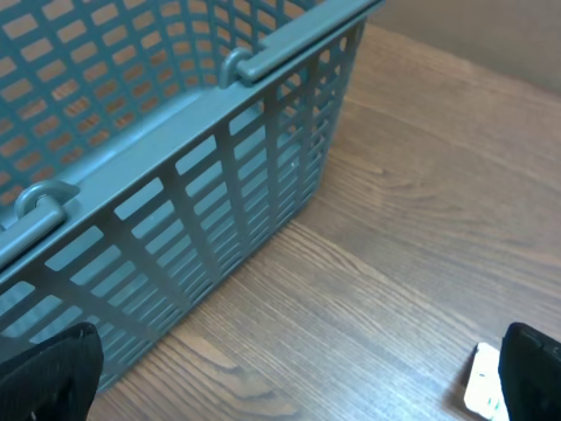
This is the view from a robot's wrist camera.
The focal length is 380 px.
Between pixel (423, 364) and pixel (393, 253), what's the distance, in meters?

It's about 0.117 meters.

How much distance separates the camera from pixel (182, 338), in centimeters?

Maybe 38.3 centimeters.

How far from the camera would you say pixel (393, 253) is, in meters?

About 0.418 meters.

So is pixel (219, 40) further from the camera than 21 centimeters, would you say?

yep

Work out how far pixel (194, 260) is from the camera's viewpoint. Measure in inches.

11.1 inches from the camera.

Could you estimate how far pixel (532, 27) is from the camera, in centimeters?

The camera is 49.7 centimeters from pixel (532, 27).

